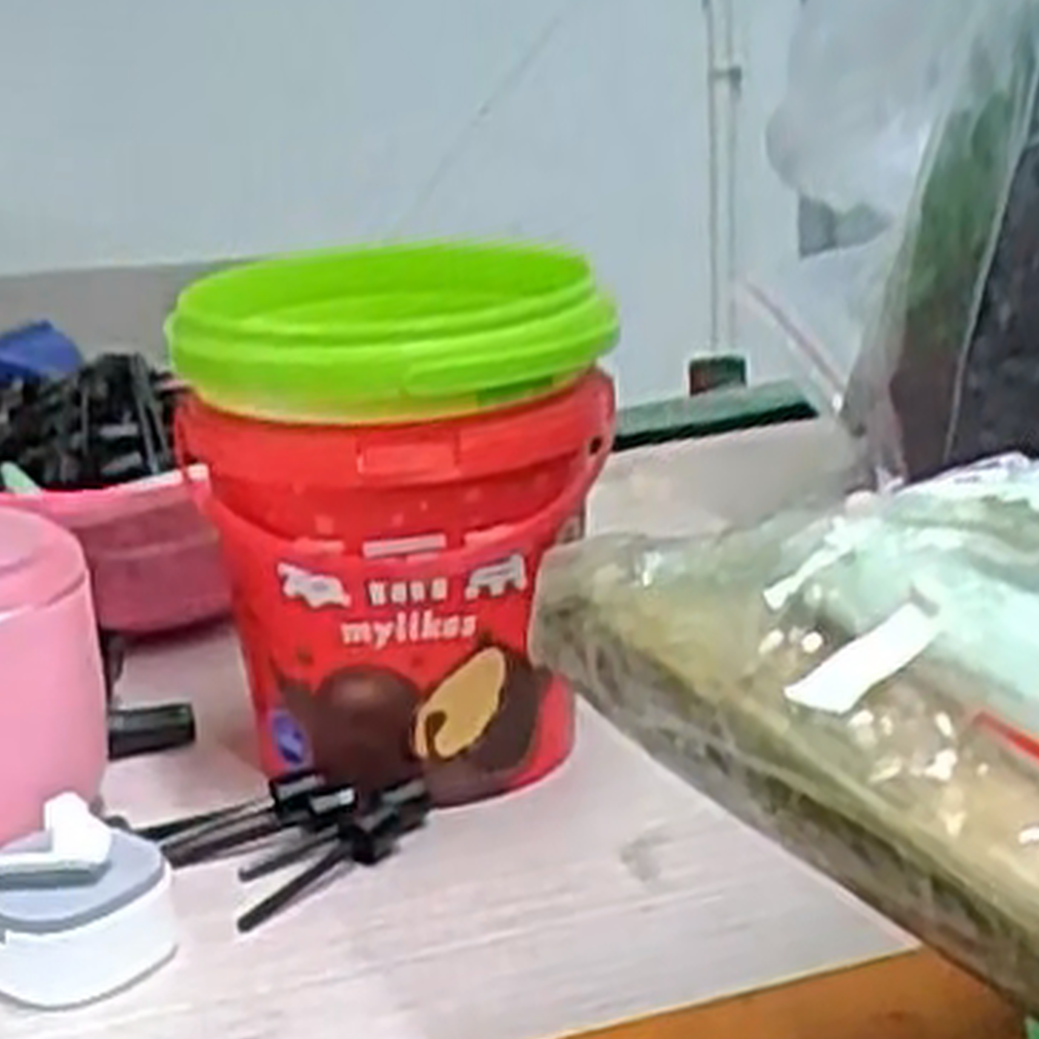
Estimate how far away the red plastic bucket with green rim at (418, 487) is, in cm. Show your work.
Edge pixels: (432, 241), (436, 804)
Actual size ≈ 18.5 cm
Size in pixels = √((436 - 432)² + (804 - 241)²) = 563 px
Focal length ≈ 1820 px
Depth = focal length · actual size / size in pixels = 1820 · 18.5 / 563 = 59.8 cm
